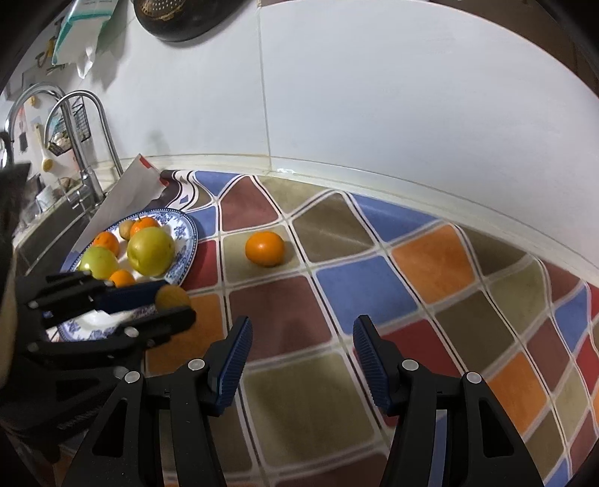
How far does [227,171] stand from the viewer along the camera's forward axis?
0.265 metres

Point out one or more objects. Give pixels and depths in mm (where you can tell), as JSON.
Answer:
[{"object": "white paper sheet", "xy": [124, 191], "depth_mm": 261}, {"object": "steel faucet", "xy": [107, 129]}, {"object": "plate", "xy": [185, 228], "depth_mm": 240}, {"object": "white tiled wall", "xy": [374, 93], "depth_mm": 158}]

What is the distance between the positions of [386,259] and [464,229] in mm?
82

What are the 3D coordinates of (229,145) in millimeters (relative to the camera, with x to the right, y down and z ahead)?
(-94, -144, 262)

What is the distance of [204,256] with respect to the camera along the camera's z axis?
22.1cm

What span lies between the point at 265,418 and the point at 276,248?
0.133 meters

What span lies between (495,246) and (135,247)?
13.25 inches

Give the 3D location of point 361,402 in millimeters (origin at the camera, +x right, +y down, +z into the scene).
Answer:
(37, 92, 122)

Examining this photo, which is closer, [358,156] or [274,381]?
[274,381]

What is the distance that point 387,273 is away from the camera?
198 millimetres

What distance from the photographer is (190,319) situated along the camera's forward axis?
0.131 meters

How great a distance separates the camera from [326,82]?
16.7 cm

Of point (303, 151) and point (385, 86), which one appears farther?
point (303, 151)

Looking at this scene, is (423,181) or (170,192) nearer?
(423,181)

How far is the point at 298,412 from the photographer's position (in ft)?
0.393

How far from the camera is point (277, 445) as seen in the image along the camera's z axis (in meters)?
0.104

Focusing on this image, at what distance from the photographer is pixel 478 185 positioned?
164mm

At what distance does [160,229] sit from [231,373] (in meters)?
0.173
